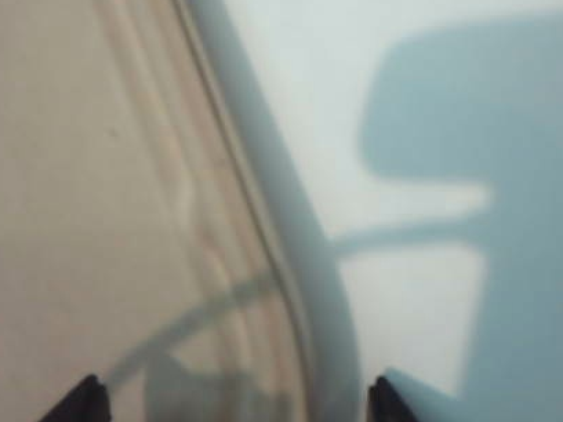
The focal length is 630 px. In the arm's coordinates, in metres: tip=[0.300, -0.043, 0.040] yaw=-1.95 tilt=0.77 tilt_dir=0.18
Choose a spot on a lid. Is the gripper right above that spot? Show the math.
Lid: at (28, 173)
Where the gripper would land: (303, 370)
Gap right in the image ≈ -0.074 m
Gap up in the image ≈ 0.036 m
Image right, in the arm's axes = (cos(yaw), sin(yaw)) = (cos(-1.95), sin(-1.95)) = (-0.370, -0.929)
Image up, in the arm's axes = (-sin(yaw), cos(yaw)) = (0.929, -0.370)
Move = gap right × image right + gap up × image up = -0.074 × (-0.370, -0.929) + 0.036 × (0.929, -0.370) = (0.061, 0.055) m
Goal = tip + move = (0.300, -0.043) + (0.061, 0.055) = (0.361, 0.012) m
Length of the move = √(0.061² + 0.055²) = 0.082 m
Lined up (within 0.02 m)? 0.082 ≥ 0.02, so no
